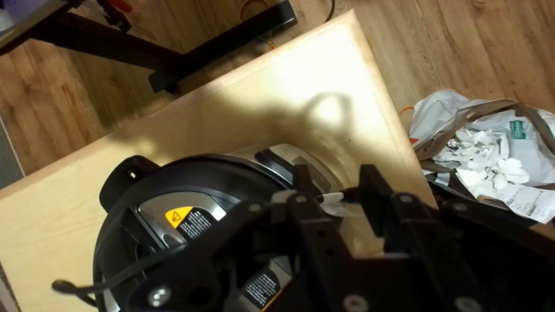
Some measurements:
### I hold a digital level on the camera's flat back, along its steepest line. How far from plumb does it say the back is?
75 deg.

